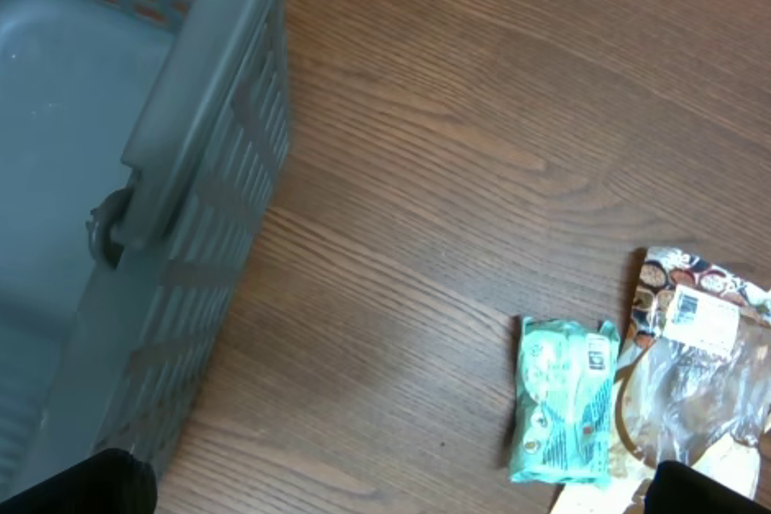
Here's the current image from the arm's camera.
The teal packet at (568, 352), as compared with the grey basket at (54, 100), is found further to the right in the image.
Toward the grey basket at (54, 100), the teal packet at (568, 352) must move in the image in this vertical direction: up.
